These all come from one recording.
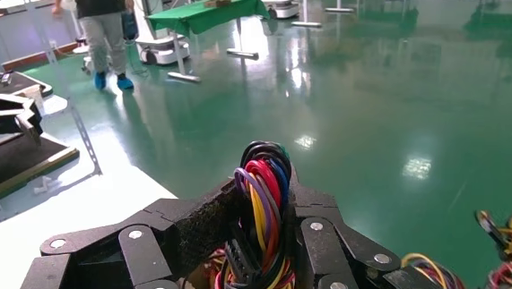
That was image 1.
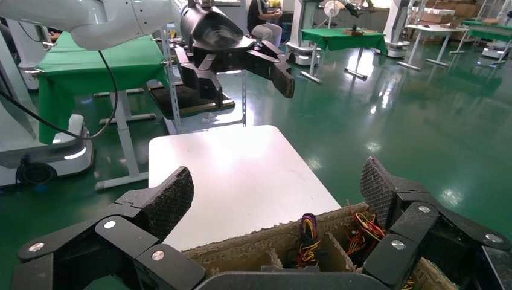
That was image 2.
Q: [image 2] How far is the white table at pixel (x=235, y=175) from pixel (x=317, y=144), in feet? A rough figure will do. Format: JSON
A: {"result_ft": 5}
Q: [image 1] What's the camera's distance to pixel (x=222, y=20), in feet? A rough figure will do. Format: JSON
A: {"result_ft": 14}
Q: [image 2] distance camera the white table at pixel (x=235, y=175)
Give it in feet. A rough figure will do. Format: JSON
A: {"result_ft": 3}
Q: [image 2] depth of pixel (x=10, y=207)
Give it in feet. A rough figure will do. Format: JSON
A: {"result_ft": 5}
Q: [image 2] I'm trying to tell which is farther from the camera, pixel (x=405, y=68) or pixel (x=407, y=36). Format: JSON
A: {"result": "pixel (x=407, y=36)"}
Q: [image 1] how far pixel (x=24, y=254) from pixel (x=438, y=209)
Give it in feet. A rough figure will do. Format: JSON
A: {"result_ft": 6}
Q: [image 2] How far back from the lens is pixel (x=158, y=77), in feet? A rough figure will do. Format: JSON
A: {"result_ft": 5}
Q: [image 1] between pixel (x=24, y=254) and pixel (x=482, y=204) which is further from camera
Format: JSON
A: {"result": "pixel (x=482, y=204)"}
